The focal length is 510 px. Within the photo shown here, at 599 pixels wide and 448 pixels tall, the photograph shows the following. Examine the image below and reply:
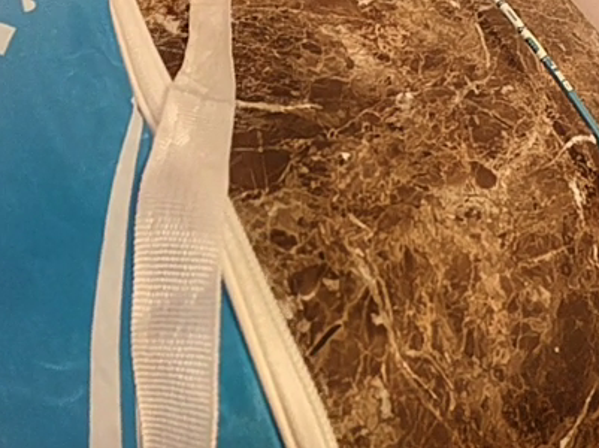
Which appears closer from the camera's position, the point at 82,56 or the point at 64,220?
the point at 64,220

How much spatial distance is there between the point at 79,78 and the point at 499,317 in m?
0.203

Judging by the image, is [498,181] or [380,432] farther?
[498,181]

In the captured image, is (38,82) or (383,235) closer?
(38,82)

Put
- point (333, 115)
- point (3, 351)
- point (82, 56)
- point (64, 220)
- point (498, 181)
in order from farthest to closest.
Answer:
point (498, 181) → point (333, 115) → point (82, 56) → point (64, 220) → point (3, 351)

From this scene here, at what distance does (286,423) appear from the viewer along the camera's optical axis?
0.505ft

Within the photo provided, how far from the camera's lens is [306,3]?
10.09 inches

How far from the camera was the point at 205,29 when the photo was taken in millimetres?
222

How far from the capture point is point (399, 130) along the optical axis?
0.240m

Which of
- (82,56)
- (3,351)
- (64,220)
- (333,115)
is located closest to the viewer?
(3,351)

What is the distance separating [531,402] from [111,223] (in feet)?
0.613

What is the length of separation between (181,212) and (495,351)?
0.466 feet

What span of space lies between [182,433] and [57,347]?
0.047 meters

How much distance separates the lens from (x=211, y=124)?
0.646 feet

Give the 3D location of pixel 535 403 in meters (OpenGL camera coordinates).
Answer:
(0.104, -0.080, -0.202)

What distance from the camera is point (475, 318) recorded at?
209 mm

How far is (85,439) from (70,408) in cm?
1.0

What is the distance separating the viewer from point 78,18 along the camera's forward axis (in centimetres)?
19.3

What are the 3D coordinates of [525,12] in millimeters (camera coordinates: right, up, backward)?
(174, 168, -352)

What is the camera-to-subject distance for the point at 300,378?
0.161m

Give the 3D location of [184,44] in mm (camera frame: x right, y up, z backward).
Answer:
(-52, 80, -215)

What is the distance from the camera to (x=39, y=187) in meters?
0.160

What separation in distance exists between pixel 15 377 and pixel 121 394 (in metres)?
0.034
